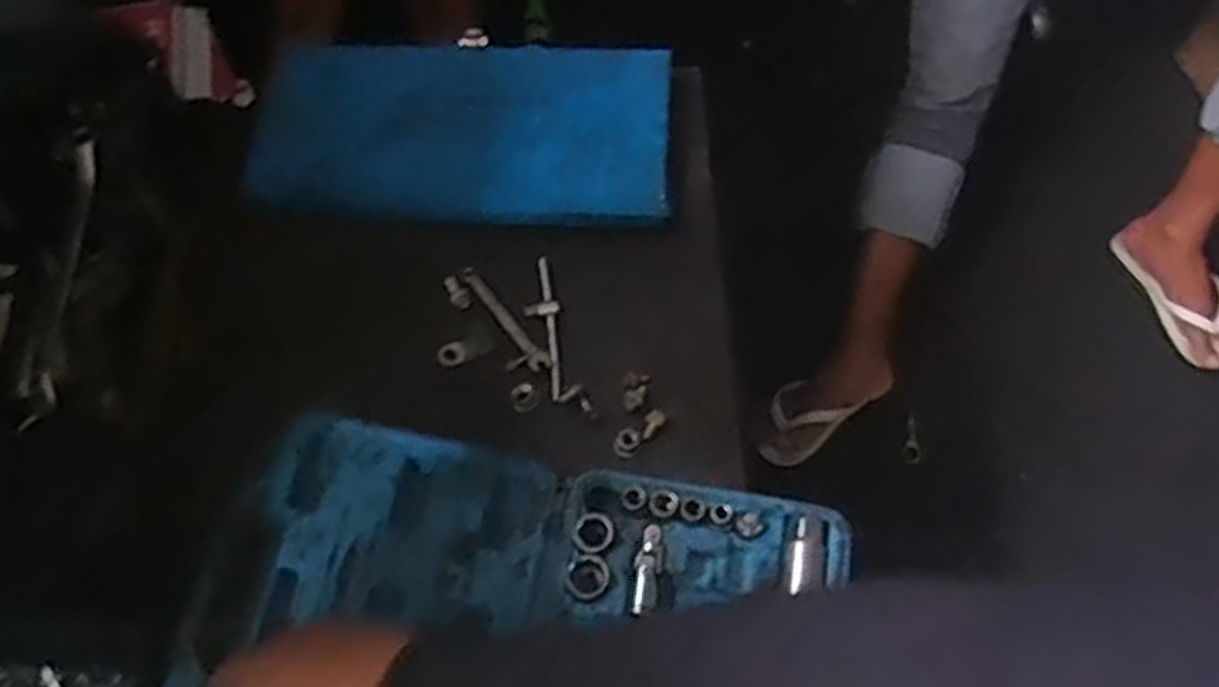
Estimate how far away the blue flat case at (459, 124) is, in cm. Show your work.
Opposite edges: (254, 135), (669, 135)
True size across the line of sight ≈ 31.8 cm
Size in the image = 669 - 254 = 415 px
Focal length ≈ 970 px
Depth = focal length * true size / size in the image = 970 * 31.8 / 415 = 74.3 cm
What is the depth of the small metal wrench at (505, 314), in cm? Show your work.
Opposite edges: (463, 270), (547, 367)
True size across the line of sight ≈ 9.2 cm
Size in the image = sqrt((547 - 463)^2 + (367 - 270)^2) = 128 px
Depth = focal length * true size / size in the image = 970 * 9.2 / 128 = 69.7 cm
